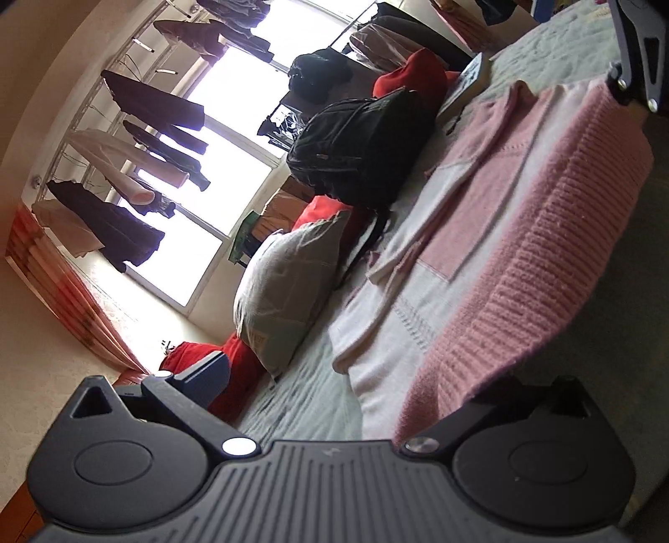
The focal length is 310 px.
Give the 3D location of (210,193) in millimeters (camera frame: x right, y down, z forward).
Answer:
(-1072, -784, 2535)

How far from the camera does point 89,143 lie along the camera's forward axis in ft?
4.635

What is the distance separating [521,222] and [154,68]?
291.2 cm

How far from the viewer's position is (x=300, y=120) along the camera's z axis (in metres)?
1.724

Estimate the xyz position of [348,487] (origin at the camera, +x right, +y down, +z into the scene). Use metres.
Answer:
(0.003, 0.037, 0.048)

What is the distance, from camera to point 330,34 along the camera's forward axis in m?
2.285

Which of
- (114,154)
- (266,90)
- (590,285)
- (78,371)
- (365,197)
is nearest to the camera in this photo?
(590,285)

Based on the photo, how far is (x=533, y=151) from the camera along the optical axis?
0.815 ft

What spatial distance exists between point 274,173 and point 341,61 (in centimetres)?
113.4

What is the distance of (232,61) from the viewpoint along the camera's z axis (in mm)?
2254

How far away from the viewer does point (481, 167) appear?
0.341m

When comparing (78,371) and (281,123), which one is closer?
(78,371)

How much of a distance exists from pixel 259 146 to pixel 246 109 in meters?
0.394

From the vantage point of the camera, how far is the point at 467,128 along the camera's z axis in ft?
1.447

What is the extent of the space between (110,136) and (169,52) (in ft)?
3.104

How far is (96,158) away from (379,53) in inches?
76.02

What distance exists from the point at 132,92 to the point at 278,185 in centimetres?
142.9

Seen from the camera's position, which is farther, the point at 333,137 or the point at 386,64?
the point at 386,64

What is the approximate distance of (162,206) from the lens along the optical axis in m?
2.186

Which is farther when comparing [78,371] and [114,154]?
[114,154]

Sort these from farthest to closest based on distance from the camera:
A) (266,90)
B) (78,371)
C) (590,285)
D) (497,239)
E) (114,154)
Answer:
(266,90), (114,154), (78,371), (497,239), (590,285)

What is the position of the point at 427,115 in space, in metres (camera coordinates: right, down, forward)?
(0.259, -0.447, 0.724)

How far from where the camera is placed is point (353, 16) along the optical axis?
7.085 ft
